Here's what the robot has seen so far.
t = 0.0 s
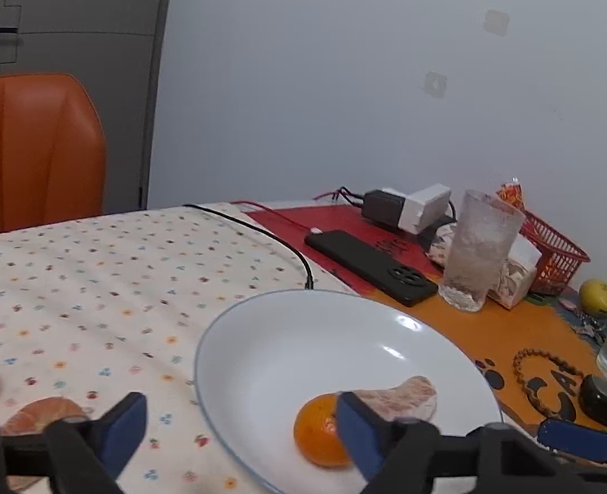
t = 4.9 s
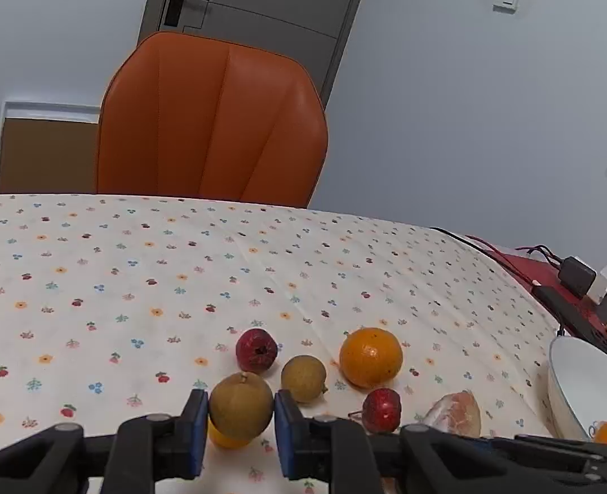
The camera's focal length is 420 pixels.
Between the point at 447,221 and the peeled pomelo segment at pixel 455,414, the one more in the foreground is the peeled pomelo segment at pixel 455,414.
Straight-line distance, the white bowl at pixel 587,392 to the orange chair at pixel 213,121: 0.85 m.
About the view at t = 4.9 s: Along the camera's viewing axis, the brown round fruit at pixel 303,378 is 0.22 m out.
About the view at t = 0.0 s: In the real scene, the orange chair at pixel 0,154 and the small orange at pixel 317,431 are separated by 0.91 m, point to point.
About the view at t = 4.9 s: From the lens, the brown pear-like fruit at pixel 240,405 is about 0.14 m away.
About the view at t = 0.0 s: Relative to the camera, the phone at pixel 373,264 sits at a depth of 0.50 m.
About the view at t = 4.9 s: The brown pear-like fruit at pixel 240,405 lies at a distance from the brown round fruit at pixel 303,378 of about 0.09 m.
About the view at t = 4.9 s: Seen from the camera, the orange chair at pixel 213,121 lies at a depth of 0.89 m.
